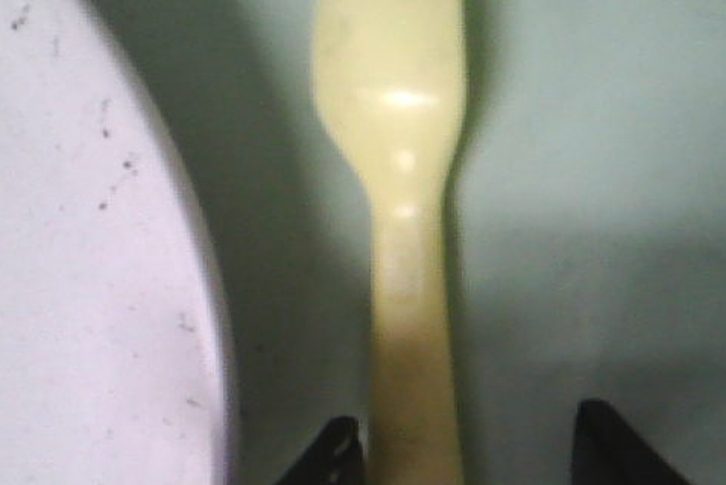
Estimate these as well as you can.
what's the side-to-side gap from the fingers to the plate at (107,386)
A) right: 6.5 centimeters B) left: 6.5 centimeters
B

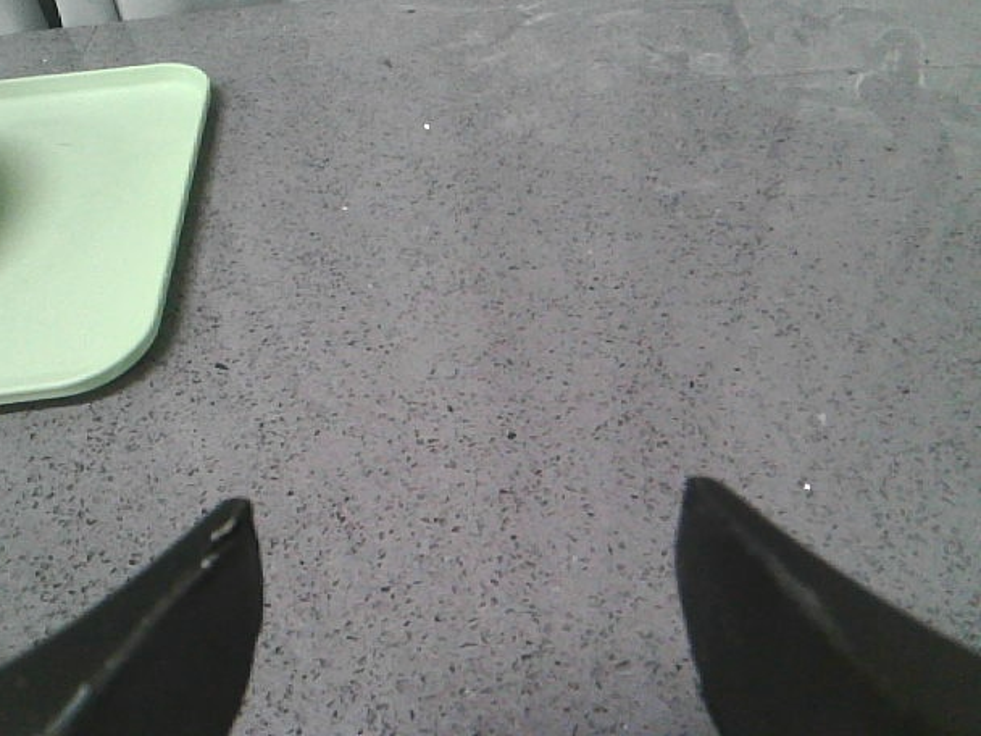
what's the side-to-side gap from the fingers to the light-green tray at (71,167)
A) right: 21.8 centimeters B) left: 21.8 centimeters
B

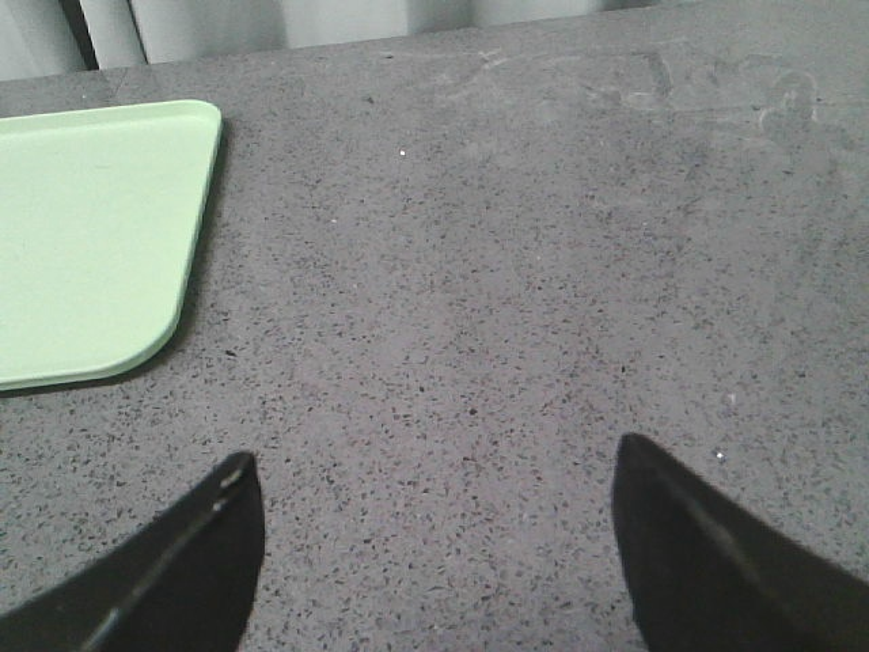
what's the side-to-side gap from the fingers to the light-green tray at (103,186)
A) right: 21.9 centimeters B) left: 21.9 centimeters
B

